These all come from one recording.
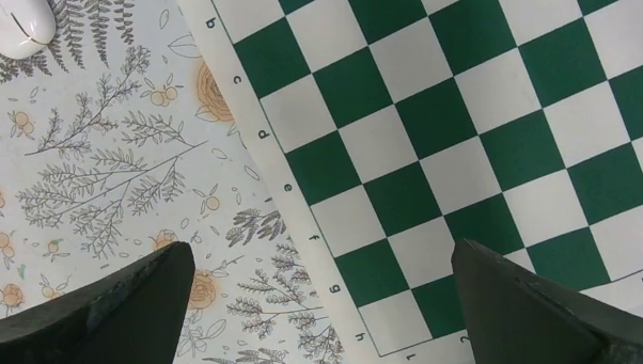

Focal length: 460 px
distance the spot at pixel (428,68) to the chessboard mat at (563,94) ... 7.6 cm.
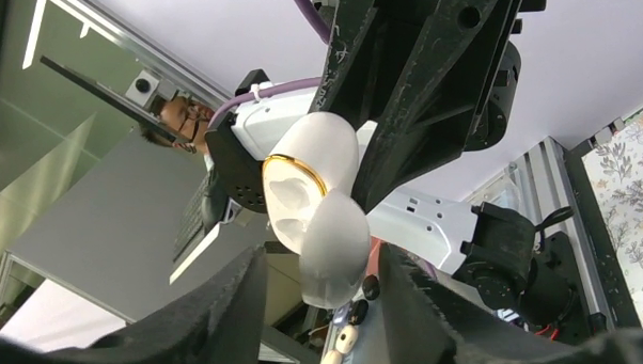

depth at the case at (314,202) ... 13.3 cm.
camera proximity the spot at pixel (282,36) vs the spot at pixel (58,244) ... The spot at pixel (282,36).
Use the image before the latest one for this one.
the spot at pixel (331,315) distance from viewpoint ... 30.5 cm.
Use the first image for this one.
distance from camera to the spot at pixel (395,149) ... 28.0 cm.
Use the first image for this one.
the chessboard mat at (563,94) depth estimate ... 25.8 cm.
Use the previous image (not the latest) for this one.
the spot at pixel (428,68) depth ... 26.9 cm.
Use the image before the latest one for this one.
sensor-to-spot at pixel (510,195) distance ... 27.3 cm.
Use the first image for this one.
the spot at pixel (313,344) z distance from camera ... 31.3 cm.
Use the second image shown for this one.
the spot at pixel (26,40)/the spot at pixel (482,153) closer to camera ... The spot at pixel (482,153).
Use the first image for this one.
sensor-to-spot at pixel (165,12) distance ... 29.2 cm.
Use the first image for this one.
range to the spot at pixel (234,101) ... 29.3 cm.
